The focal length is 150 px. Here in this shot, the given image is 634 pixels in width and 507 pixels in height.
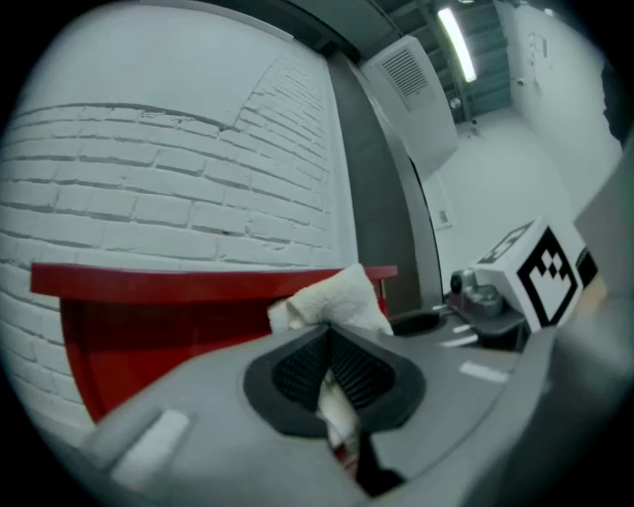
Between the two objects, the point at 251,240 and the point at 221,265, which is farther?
the point at 251,240

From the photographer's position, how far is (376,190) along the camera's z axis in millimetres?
476

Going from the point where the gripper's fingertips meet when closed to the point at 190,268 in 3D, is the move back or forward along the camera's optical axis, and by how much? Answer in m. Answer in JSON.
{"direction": "forward", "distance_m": 0.121}

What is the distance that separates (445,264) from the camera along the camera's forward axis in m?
2.119

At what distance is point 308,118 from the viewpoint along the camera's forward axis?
54.5 centimetres

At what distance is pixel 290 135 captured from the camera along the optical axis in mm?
459

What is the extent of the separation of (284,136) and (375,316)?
1.937ft

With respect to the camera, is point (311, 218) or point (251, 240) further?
point (311, 218)

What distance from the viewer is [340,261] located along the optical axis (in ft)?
1.604

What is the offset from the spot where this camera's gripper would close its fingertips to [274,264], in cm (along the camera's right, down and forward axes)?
(-12.1, -2.0, 24.1)

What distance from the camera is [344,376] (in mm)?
81

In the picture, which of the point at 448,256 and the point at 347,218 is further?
the point at 448,256

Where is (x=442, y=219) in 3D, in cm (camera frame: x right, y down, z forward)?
(214.6, -56.5, 219.0)

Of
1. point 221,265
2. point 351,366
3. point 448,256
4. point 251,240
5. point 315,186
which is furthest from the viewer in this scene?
point 448,256

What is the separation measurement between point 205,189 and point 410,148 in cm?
315.1

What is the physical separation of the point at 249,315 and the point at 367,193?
527mm

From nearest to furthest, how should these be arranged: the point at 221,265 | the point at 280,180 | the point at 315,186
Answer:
the point at 221,265
the point at 280,180
the point at 315,186

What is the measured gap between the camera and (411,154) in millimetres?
2280

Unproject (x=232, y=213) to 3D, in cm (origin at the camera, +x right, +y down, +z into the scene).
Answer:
(-20.2, -8.6, 30.2)

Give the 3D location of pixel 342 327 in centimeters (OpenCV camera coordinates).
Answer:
(1.6, 5.8, 10.5)

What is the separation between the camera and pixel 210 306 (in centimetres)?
8.3

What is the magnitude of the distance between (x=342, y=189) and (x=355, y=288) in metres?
0.525

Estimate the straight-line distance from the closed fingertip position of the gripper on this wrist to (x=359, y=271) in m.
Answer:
0.044

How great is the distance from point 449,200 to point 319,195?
2873 millimetres

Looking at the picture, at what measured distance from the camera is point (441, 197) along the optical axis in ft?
7.219

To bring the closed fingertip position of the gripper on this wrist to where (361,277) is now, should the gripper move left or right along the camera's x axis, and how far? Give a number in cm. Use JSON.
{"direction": "right", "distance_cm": 2.4}

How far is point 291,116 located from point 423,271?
2.471ft
